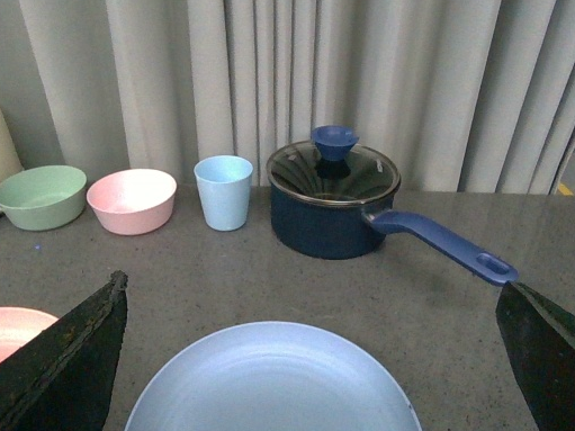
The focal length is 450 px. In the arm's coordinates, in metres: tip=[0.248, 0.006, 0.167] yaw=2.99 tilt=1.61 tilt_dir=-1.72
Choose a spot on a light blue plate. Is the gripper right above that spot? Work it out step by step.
Light blue plate: pixel (273, 396)
Going straight down, the gripper lands: below the image
Offset right in the image ≈ -0.014 m
Offset up in the image ≈ 0.179 m
Image right, in the arm's axes = (cos(yaw), sin(yaw)) = (cos(2.99), sin(2.99)) = (-0.989, 0.151)
Image up, in the arm's axes = (-sin(yaw), cos(yaw)) = (-0.151, -0.989)
Move = offset right × image right + offset up × image up = -0.014 × (-0.989, 0.151) + 0.179 × (-0.151, -0.989) = (-0.013, -0.179) m
New position = tip + move = (0.248, 0.006) + (-0.013, -0.179) = (0.235, -0.173) m
Length of the move = √((-0.013)² + (-0.179)²) = 0.179 m
Lined up (within 0.02 m)? 0.179 ≥ 0.02, so no
